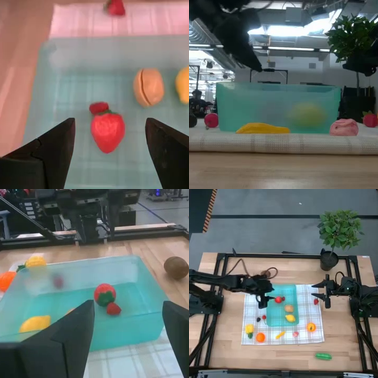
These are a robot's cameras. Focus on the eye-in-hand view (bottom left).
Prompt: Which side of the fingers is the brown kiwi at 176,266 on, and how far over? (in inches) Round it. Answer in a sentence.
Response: The horizontal offset in the image from the tool tip to the brown kiwi at 176,266 is 5 in right.

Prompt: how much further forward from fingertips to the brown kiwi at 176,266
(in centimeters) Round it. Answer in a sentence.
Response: The along-axis distance from the fingertips to the brown kiwi at 176,266 works out to 29 cm.

